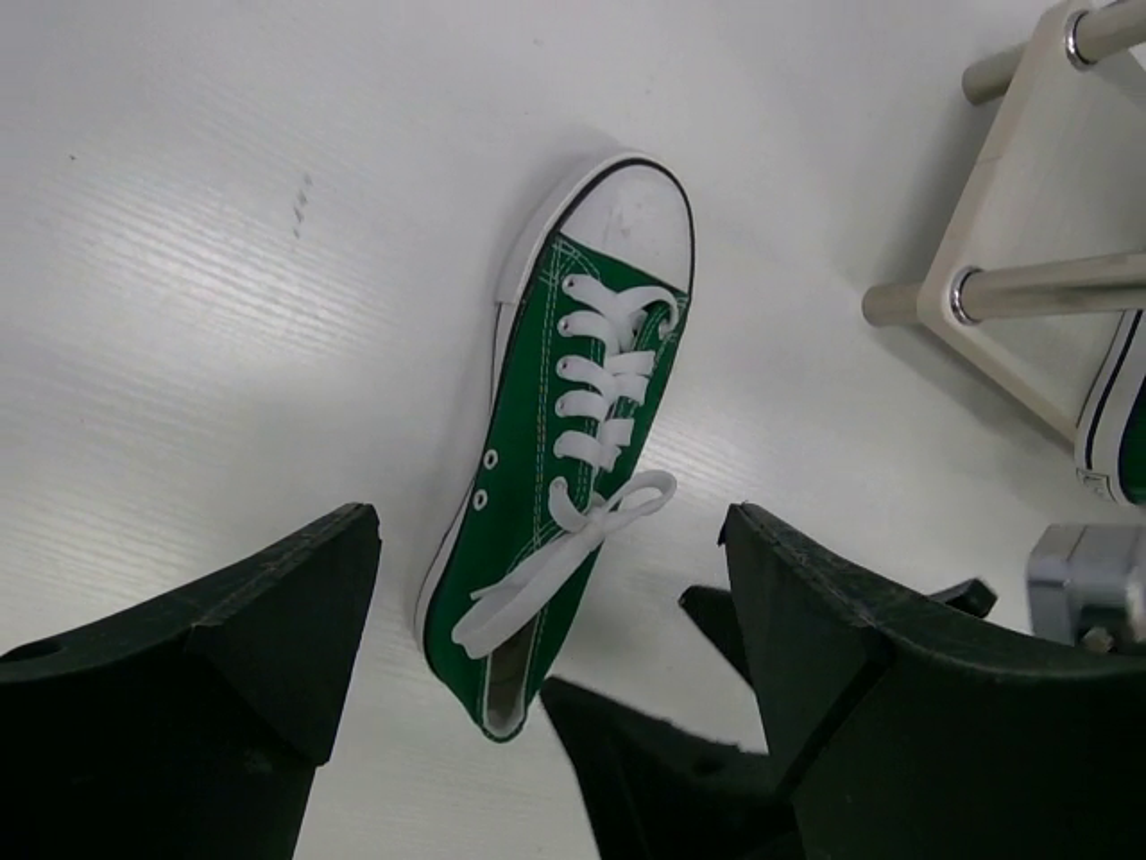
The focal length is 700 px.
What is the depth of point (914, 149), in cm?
42.2
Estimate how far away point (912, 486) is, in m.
0.448
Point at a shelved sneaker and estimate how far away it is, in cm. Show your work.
Position in the image: (1112, 425)
Endpoints: (1110, 346), (1110, 498)
Apparent size = 498 - 346 = 152 px
Physical size ≈ 8.9 cm
Distance = focal length · physical size / apparent size = 700 · 8.9 / 152 = 41.0 cm
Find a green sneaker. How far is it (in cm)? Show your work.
Position in the image: (595, 287)
Endpoints: (492, 739), (647, 159)
Apparent size = √((647 - 492)² + (739 - 159)²) = 600 px
Physical size ≈ 28.2 cm
Distance = focal length · physical size / apparent size = 700 · 28.2 / 600 = 32.9 cm
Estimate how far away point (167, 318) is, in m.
0.280
